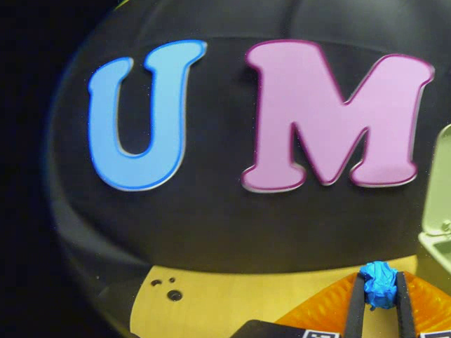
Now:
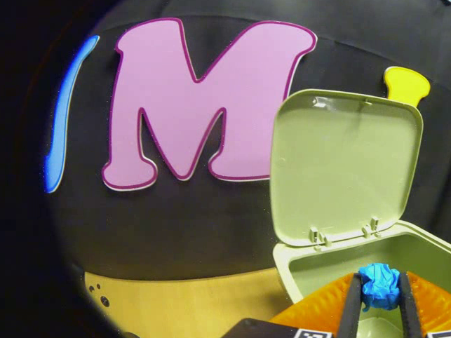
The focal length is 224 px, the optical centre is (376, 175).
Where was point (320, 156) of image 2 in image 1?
out of view
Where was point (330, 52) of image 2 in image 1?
[441, 80]
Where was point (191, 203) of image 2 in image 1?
[331, 204]
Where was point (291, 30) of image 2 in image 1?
[413, 63]
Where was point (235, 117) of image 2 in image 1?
[376, 135]
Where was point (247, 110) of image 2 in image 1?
[387, 129]
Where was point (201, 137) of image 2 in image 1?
[348, 149]
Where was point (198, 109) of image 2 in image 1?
[346, 127]
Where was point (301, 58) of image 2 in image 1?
[423, 88]
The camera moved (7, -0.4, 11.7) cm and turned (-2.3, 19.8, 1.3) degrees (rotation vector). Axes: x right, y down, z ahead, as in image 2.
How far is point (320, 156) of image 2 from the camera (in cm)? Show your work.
Match in image 1: out of view, so can't triangulate
Depth ≈ 22.8 cm
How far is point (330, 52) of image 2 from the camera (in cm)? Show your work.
Match in image 1: (441, 80)
Lens distortion: too large to triangulate
Depth ≈ 33.9 cm
